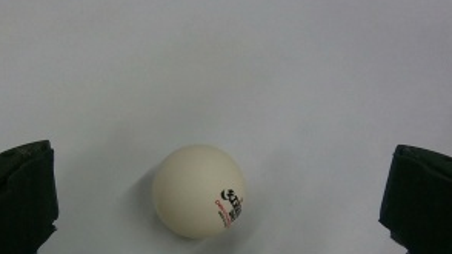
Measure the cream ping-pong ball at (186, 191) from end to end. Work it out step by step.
True span ≈ 3.8 cm
Endpoints: (152, 191), (245, 191)
Span in the image = 245 - 152 = 93 px
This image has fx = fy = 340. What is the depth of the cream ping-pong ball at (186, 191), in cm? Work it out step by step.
Distance = focal length * true span / span in the image = 340 * 3.8 / 93 = 13.9 cm
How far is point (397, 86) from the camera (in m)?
0.216
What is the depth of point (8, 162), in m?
0.072
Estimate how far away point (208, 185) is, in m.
0.129
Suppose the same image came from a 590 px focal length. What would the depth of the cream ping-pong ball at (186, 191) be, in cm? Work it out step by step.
Distance = focal length * true span / span in the image = 590 * 3.8 / 93 = 24.1 cm
